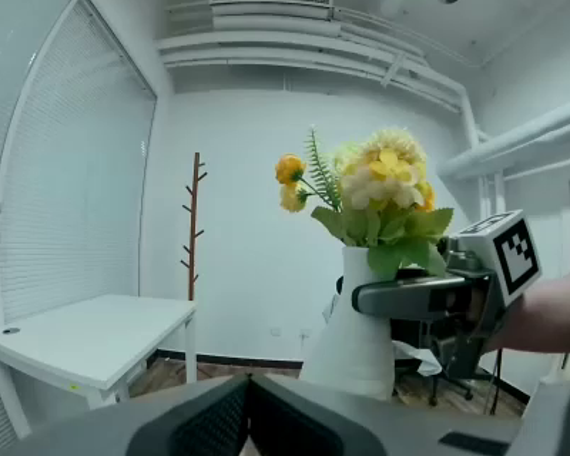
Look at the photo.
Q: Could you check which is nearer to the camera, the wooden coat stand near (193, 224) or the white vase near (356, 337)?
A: The white vase.
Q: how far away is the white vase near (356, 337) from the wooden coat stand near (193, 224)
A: ~1.40 m.
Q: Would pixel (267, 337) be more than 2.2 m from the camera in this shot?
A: No.
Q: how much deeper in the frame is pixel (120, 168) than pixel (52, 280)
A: ~0.58 m.
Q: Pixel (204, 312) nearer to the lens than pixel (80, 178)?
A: No.
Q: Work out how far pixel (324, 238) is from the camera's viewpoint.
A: ~1.89 m.
